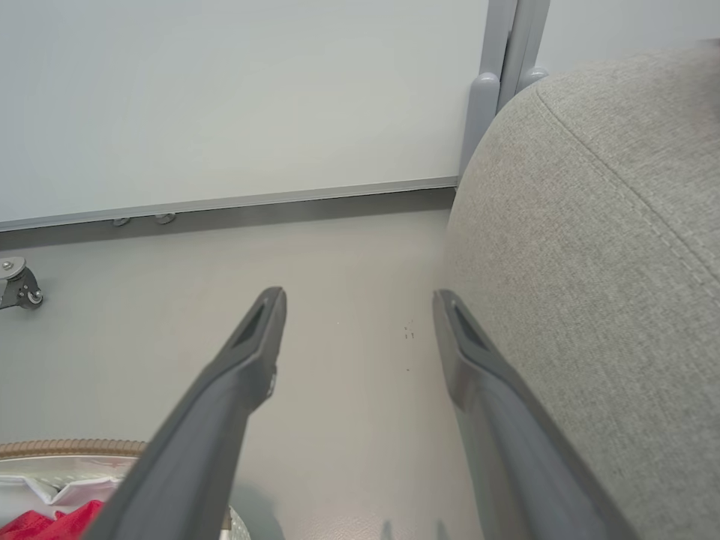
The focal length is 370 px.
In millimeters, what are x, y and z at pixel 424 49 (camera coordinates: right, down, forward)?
(88, -300, 520)

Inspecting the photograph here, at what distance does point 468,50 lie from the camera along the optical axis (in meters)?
0.524

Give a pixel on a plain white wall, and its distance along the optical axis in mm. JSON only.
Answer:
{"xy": [166, 98], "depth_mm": 543}

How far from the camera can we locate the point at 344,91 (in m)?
0.551

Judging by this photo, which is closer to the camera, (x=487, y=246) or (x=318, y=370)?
(x=487, y=246)

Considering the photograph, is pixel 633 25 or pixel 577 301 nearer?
pixel 577 301

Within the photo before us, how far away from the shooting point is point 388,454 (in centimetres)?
41.7

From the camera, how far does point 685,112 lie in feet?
0.614

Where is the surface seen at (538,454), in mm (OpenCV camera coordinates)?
(30, 31, 60)

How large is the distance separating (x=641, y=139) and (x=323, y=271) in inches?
19.65

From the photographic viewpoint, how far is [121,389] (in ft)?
1.628

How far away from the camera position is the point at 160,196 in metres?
0.654

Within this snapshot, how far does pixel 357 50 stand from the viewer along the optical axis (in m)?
0.517

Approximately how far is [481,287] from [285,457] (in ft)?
1.029

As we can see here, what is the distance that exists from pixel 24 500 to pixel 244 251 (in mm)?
471

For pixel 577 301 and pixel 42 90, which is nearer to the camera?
pixel 577 301

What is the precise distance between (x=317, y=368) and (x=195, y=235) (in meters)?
0.413

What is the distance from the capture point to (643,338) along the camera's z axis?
5.70 inches
